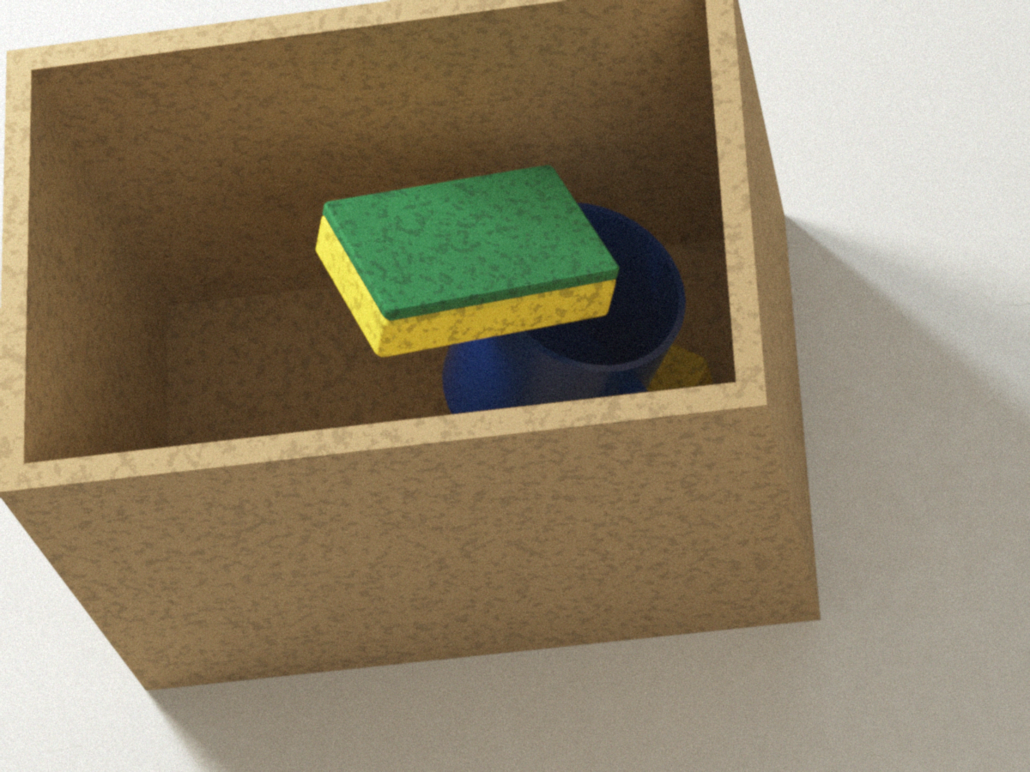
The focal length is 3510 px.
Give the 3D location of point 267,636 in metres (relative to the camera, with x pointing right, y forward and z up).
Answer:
(-0.106, 1.503, -0.108)

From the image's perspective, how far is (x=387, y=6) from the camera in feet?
4.668

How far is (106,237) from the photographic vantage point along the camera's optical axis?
1532mm

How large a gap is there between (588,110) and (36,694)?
1.181 feet

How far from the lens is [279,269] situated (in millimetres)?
1605

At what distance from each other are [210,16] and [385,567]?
375mm

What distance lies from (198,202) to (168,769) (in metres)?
0.249

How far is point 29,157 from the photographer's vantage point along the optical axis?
1421mm

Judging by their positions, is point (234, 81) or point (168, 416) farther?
point (168, 416)

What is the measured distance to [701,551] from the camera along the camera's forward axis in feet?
4.726

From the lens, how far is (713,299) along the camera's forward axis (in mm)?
1585

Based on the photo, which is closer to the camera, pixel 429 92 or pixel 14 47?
pixel 429 92

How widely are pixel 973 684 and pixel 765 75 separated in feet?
1.041

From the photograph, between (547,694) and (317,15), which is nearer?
(317,15)

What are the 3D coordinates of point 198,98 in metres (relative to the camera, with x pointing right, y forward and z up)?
(-0.132, 1.465, 0.120)

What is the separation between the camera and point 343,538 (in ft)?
4.632

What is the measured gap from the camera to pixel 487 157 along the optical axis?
1.521m
